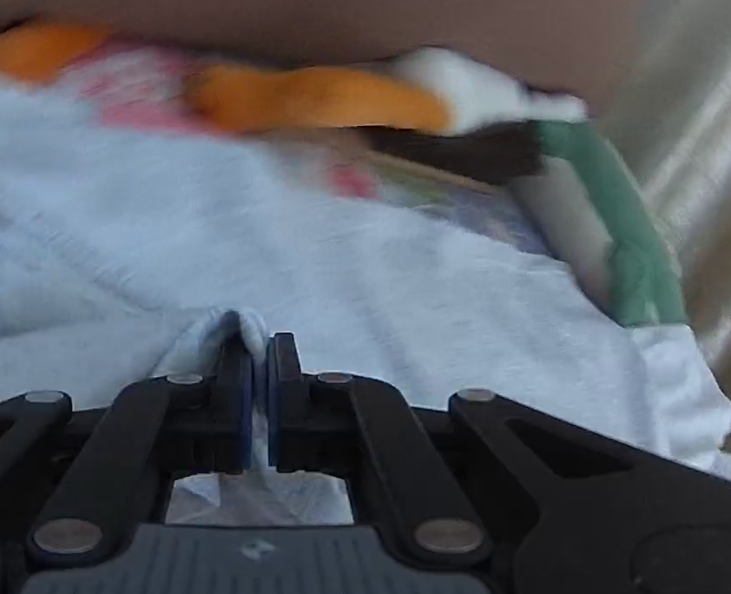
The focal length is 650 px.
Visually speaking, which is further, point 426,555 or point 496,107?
point 496,107

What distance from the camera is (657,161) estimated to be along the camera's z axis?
83.3 cm

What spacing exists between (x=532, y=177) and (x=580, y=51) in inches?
4.84

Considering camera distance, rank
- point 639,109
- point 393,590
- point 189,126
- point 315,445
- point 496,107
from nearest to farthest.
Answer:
point 393,590
point 315,445
point 189,126
point 496,107
point 639,109

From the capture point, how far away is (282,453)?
103mm

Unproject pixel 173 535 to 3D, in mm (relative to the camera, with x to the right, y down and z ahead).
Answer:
(-19, 25, 63)

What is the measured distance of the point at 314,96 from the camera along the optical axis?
368 mm

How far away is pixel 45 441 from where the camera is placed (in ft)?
0.265

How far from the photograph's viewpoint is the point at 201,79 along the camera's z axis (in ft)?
1.168

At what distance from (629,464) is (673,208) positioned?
0.858 metres

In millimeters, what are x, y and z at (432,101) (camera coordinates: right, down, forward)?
(50, -136, 443)

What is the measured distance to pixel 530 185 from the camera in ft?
1.907

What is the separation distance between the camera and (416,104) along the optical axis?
42.7 cm

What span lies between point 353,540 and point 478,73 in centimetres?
45.6

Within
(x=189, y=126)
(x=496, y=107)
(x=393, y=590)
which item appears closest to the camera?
(x=393, y=590)

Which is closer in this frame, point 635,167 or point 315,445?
point 315,445

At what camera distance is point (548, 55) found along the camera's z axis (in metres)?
0.503

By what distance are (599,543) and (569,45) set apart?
52.7 centimetres

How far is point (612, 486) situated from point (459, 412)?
30mm

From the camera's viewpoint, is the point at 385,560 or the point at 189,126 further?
the point at 189,126

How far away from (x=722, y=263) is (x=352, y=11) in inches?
26.06

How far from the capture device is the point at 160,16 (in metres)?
0.304

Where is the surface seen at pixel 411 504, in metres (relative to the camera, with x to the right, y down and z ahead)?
(0.006, 0.024, 0.072)
